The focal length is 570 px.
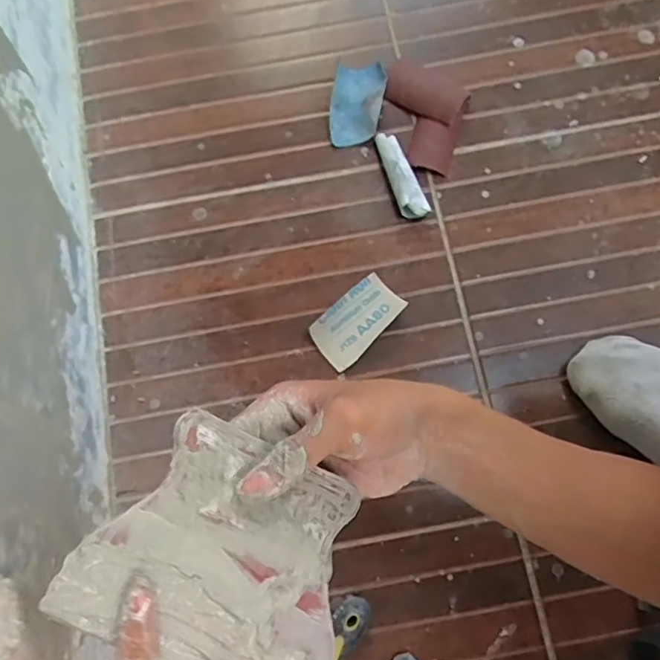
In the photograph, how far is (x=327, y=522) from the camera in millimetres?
277

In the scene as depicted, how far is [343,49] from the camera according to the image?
2.356 feet

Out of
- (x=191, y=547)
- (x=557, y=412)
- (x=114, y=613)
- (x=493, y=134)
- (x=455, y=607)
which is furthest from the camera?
(x=493, y=134)

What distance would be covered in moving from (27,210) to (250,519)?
40.4cm

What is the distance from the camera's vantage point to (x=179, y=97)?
71.2 cm

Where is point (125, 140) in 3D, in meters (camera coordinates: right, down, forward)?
(-0.236, -0.217, 0.688)

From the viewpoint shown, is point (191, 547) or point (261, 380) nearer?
point (191, 547)

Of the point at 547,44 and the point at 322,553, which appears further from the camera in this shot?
the point at 547,44

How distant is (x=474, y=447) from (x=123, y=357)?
16.48 inches

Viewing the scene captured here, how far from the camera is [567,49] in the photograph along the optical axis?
69.9cm

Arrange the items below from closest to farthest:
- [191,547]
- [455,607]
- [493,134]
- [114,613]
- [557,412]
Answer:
[114,613]
[191,547]
[455,607]
[557,412]
[493,134]

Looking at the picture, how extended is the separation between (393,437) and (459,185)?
44.2 cm

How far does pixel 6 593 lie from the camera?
0.188 metres

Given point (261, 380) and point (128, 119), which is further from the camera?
point (128, 119)

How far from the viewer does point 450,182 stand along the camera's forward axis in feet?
2.155

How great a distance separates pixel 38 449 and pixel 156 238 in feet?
0.917

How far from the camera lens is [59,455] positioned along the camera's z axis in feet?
1.582

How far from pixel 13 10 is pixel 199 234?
270 millimetres

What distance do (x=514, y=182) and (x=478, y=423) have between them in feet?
1.370

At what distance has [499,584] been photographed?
512mm

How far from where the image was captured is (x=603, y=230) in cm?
62.3

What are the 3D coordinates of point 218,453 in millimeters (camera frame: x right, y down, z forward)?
(-55, 61, 280)

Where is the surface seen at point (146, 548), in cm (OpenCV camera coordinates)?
(-8.1, 9.7, 24.7)
